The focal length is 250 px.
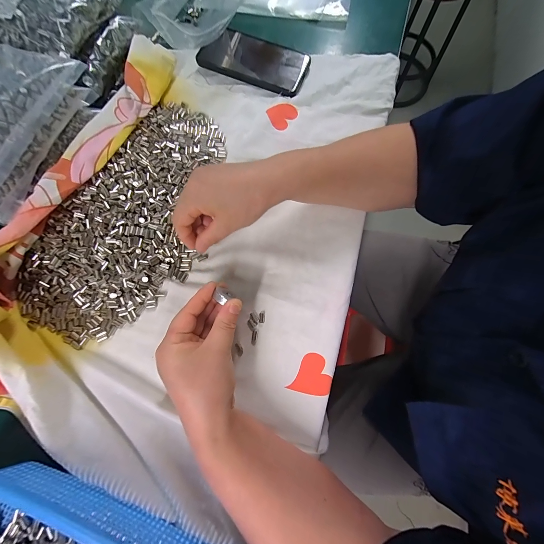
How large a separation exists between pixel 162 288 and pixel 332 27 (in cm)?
49.4

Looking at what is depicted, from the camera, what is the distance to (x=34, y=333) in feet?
0.932

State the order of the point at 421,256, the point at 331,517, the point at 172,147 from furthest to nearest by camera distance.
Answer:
the point at 421,256
the point at 172,147
the point at 331,517

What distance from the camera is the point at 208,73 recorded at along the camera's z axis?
38.5 centimetres

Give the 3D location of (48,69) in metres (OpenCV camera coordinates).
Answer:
(-0.244, -0.221, 0.273)

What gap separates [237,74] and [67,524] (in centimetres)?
52.5

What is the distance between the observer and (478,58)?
1101 mm

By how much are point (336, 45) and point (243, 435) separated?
54.9cm

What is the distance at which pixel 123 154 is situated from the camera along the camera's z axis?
12.63 inches

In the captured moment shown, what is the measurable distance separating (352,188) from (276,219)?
3.78 inches

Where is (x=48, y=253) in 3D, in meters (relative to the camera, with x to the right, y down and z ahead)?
(-0.261, -0.022, 0.292)

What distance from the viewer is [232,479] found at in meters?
0.187

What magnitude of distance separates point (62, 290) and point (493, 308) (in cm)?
43.5

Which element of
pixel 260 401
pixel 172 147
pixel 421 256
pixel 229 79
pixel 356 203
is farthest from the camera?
pixel 421 256

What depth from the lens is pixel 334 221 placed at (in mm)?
312

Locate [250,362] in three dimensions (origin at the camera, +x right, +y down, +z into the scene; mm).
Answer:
(-24, 99, 273)

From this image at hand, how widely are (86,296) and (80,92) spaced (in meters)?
0.252

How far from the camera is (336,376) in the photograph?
502 millimetres

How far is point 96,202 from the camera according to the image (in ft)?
1.001

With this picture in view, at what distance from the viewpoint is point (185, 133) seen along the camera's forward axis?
1.151 feet

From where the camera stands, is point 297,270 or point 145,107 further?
point 145,107

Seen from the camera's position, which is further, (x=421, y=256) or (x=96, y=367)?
(x=421, y=256)

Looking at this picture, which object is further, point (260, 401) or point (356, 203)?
point (356, 203)
